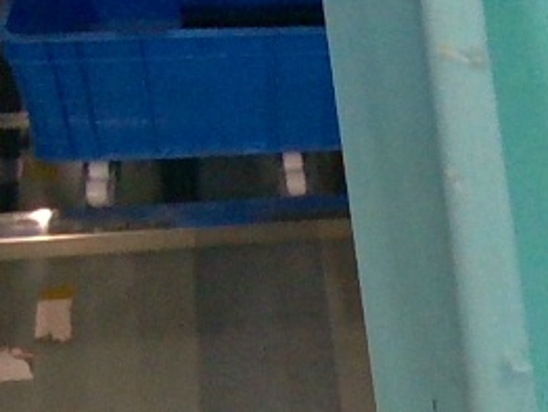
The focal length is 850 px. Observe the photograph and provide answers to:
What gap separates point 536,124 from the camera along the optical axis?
0.536 feet

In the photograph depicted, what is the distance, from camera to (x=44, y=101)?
2.958 ft

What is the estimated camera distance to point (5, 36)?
0.86 meters

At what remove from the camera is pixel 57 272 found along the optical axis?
1.16 m

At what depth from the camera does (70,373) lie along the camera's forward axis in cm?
106.3

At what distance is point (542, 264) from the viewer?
15.7 centimetres

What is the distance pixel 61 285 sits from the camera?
1144 mm
